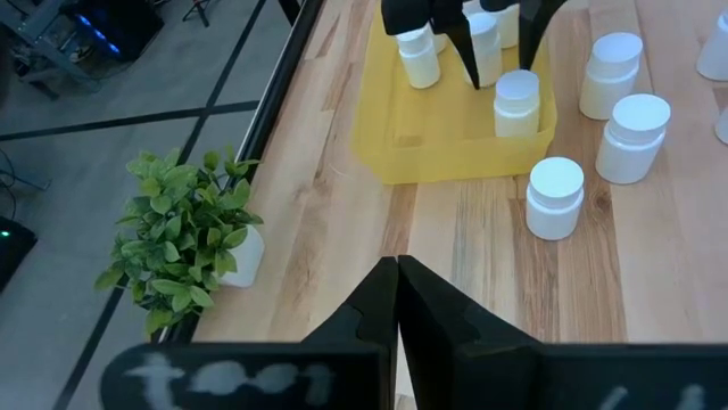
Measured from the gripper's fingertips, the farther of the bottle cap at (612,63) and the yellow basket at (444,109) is the yellow basket.
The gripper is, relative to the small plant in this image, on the right.
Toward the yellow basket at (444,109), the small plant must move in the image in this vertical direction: up.
